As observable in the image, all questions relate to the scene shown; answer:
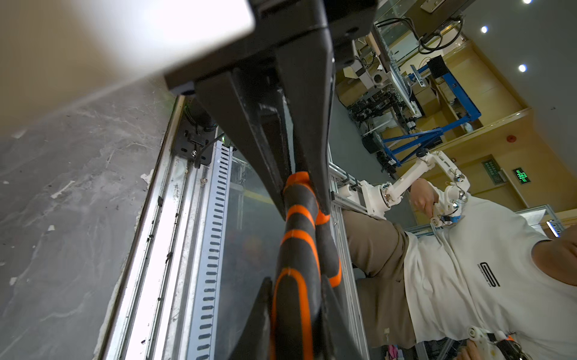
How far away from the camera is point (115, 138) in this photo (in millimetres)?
304

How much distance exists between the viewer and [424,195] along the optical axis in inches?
32.92

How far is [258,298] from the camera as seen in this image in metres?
0.07

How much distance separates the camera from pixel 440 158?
732 millimetres

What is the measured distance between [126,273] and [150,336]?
0.260 ft

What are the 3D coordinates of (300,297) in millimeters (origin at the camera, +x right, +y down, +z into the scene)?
(3, 38, 67)

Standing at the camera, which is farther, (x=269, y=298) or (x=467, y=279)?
(x=467, y=279)

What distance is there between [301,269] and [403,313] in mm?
916

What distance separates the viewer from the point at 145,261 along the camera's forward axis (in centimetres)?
27.5

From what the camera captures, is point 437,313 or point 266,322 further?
point 437,313

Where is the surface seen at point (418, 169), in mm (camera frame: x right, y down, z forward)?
(481, -16, 759)

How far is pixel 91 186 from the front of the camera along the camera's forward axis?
0.26 meters

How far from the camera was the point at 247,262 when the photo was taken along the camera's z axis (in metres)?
0.39

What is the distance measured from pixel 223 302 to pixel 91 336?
0.514ft

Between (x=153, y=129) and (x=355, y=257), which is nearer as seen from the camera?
(x=153, y=129)

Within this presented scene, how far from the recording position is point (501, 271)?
0.68 m

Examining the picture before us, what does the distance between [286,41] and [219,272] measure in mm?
353

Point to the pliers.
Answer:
(300, 249)
